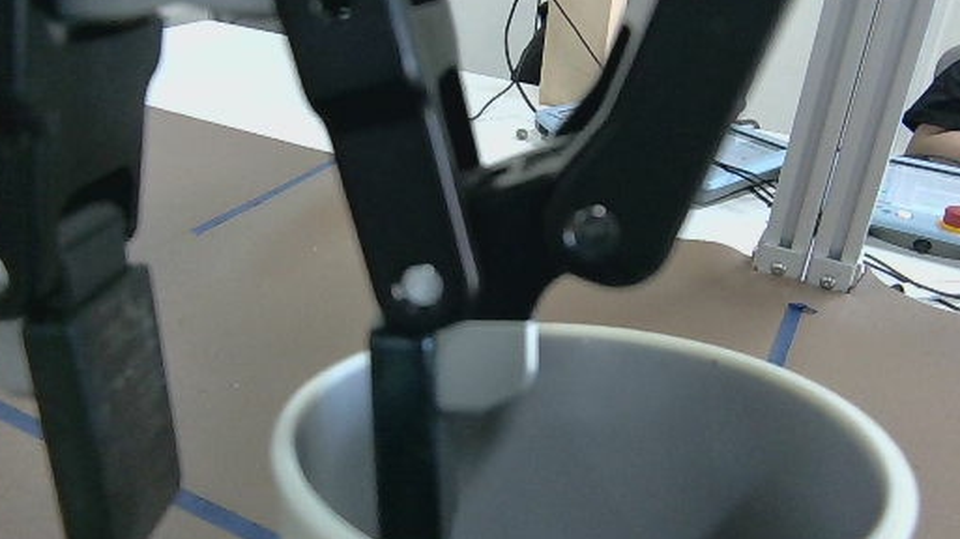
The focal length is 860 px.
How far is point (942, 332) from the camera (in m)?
0.563
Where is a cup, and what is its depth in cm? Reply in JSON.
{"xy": [678, 519], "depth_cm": 15.2}
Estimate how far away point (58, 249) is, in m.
0.108
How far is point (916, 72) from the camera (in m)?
0.523
